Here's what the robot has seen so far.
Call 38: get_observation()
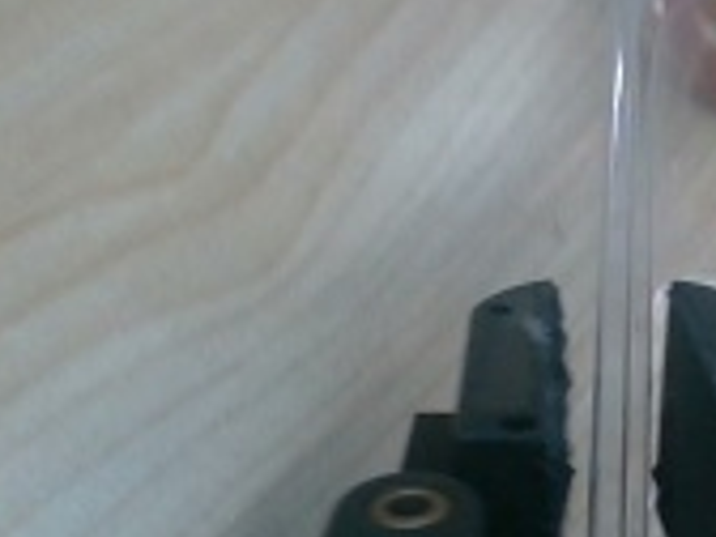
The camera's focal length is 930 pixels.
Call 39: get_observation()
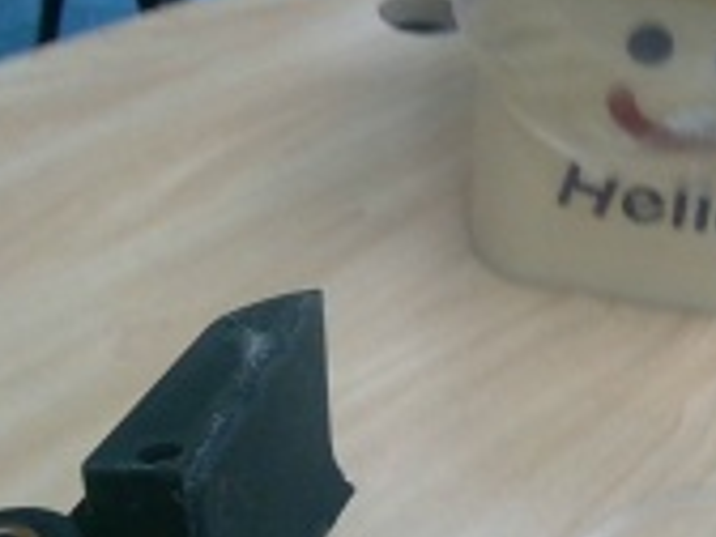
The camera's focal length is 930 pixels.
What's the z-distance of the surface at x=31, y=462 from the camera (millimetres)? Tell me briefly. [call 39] The depth of the surface at x=31, y=462 is 294 mm.
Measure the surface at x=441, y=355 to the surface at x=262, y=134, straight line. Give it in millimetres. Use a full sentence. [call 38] The distance from the surface at x=441, y=355 to the surface at x=262, y=134 is 54 mm.
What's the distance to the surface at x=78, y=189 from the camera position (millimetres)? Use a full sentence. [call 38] The camera sees the surface at x=78, y=189 at a depth of 171 mm.
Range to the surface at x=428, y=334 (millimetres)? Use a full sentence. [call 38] Looking through the camera, the surface at x=428, y=334 is about 153 mm away.
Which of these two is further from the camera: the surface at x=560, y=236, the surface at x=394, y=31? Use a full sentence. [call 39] As for the surface at x=560, y=236 and the surface at x=394, y=31, the farther away is the surface at x=394, y=31.
